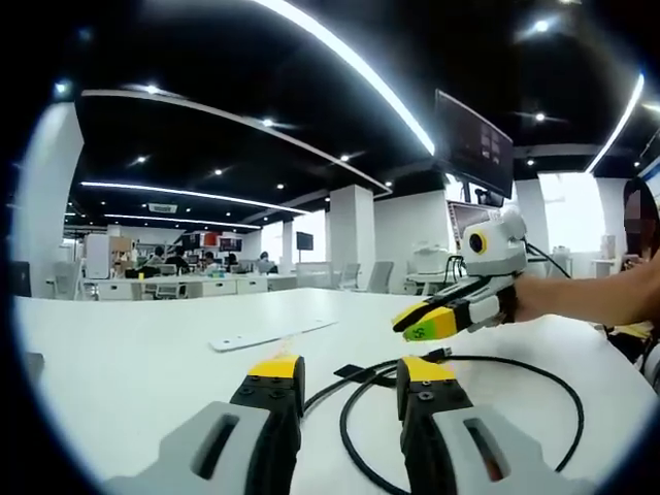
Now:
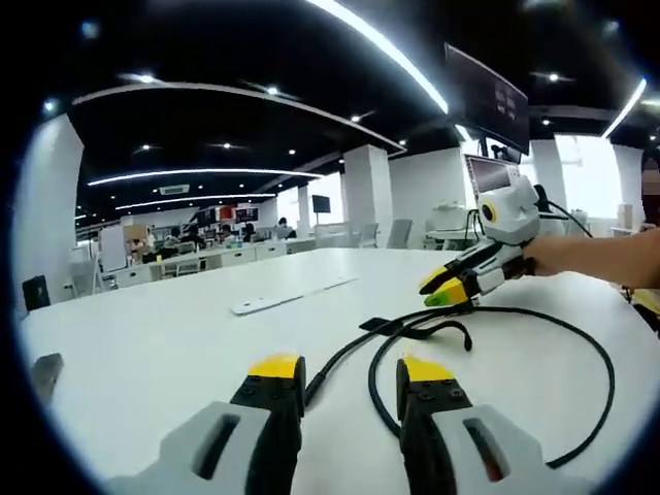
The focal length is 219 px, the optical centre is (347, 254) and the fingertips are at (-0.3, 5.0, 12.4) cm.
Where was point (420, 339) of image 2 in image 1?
[390, 387]
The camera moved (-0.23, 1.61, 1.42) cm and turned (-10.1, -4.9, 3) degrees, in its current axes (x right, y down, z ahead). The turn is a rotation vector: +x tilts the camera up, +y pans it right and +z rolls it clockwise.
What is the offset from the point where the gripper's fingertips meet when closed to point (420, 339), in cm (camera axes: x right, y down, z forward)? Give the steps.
Same point in image 1: (390, 387)
Lens distortion: too large to triangulate
Estimated depth: about 20.7 cm
Right of the camera: about 7.6 cm
Down from the camera: about 8.9 cm
From the fingertips = (right, down, depth) - fingertips = (7.6, 8.9, 20.7) - (-0.3, 5.0, 12.4) = (7.9, 3.9, 8.3) cm
Would the fingertips close on that exact spot? no
